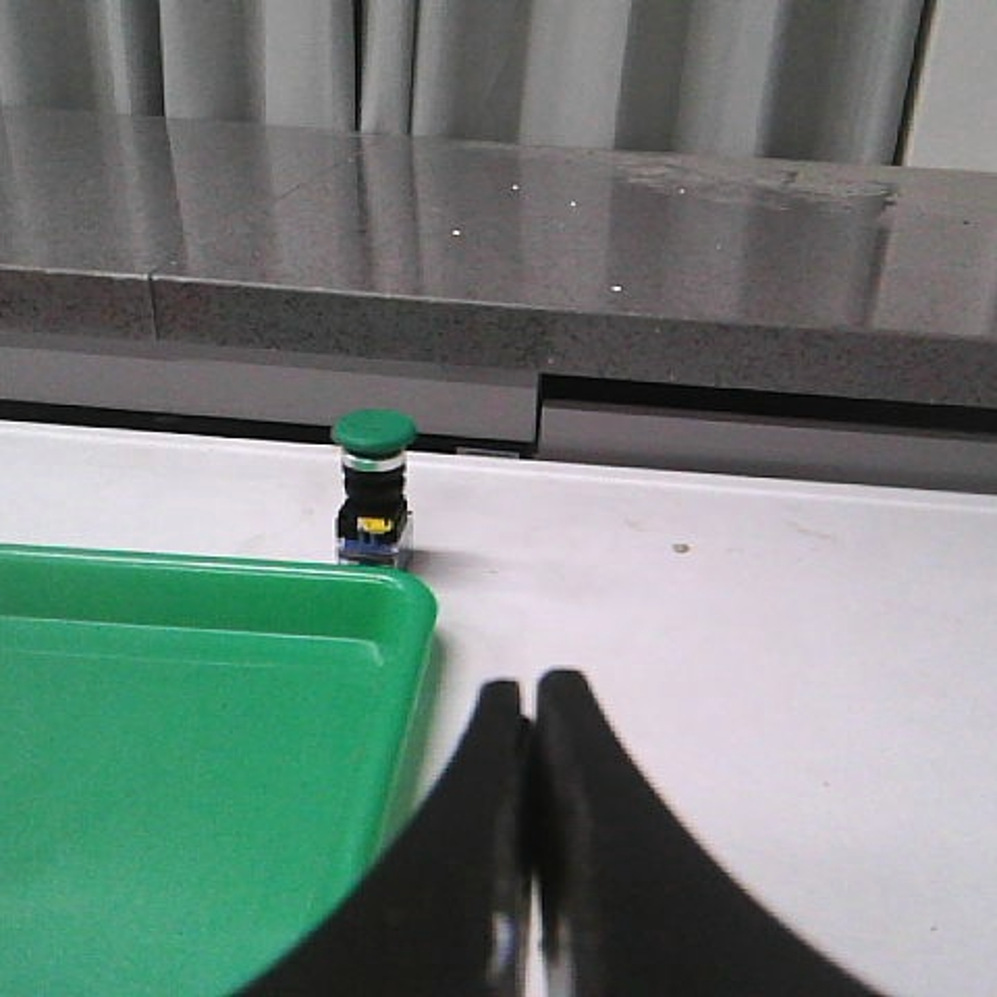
Hooking the green tray at (142, 757) and towing it rightward across the picture would take it which way, toward the centre or away from the centre?
1) away from the centre
2) toward the centre
2)
Dragging the green tray at (142, 757) to the right in the image: toward the centre or away from the centre?
1) away from the centre
2) toward the centre
2)
Taking leftward in the camera view as positive, is the sideways position of the green button at (368, 430) minus that of the gripper negative or positive?
1) positive
2) negative
1)
